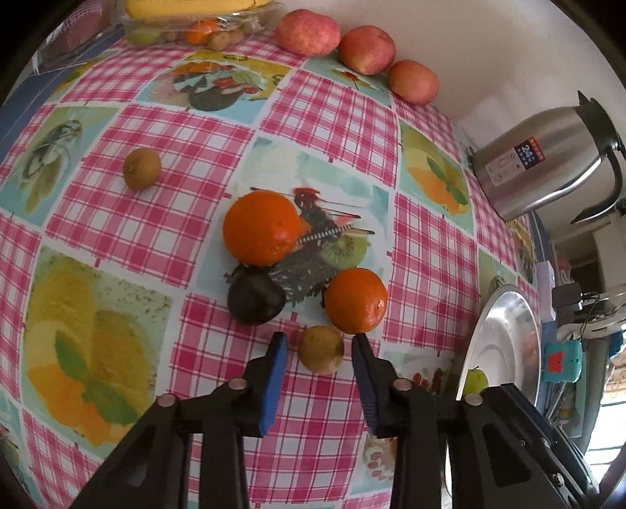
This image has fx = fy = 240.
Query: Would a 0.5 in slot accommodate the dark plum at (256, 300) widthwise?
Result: no
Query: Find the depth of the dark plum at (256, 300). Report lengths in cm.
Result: 10.9 cm
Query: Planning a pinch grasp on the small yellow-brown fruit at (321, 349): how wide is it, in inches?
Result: 1.0 in
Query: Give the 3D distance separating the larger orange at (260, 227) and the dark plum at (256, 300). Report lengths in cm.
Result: 3.3 cm
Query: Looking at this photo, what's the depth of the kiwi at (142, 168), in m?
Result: 0.096 m
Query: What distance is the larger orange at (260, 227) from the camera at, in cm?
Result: 10.4 cm
